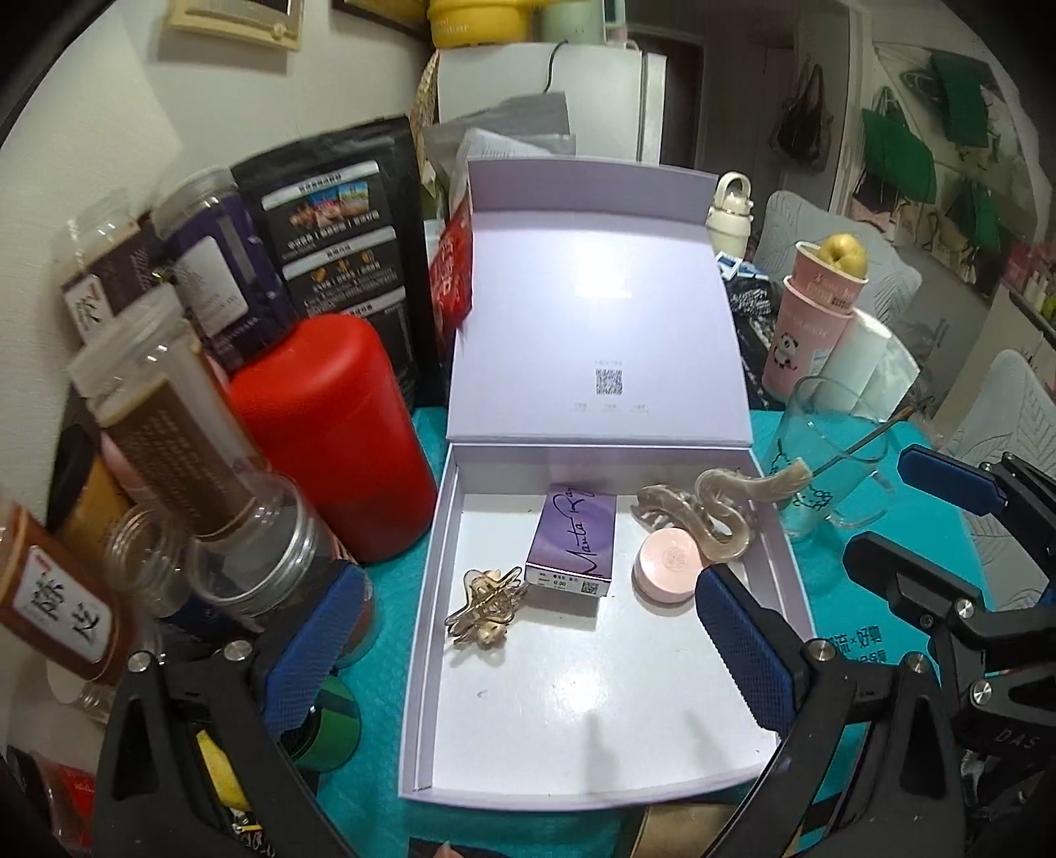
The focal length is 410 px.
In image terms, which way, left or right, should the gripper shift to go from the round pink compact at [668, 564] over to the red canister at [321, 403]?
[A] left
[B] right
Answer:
A
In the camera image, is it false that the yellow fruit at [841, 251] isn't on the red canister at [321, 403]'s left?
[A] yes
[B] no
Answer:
B
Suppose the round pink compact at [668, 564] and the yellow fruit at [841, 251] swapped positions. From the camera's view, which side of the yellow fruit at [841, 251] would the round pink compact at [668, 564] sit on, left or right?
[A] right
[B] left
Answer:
A
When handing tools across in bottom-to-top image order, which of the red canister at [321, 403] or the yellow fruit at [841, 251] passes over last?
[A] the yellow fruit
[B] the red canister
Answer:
A
